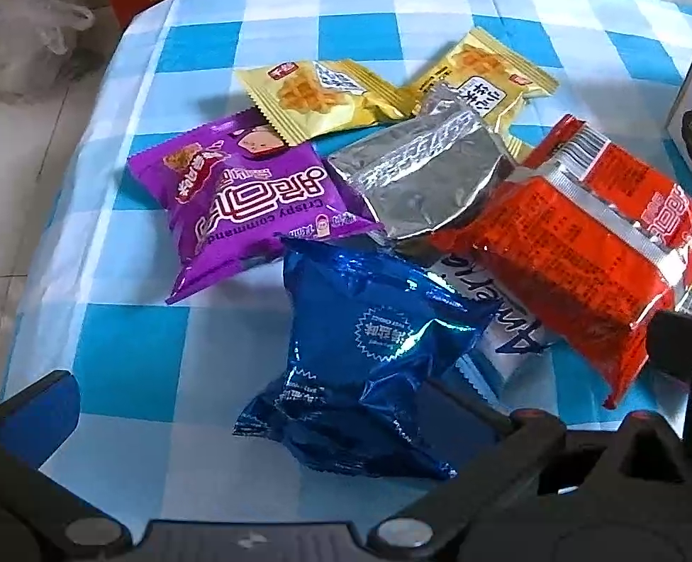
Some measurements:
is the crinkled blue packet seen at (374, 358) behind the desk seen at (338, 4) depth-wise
no
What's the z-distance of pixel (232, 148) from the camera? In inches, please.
10in
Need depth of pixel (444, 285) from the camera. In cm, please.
21cm
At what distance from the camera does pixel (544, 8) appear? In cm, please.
34cm
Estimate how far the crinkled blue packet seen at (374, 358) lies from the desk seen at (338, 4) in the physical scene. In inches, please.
11in
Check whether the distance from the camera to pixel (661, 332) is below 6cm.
no
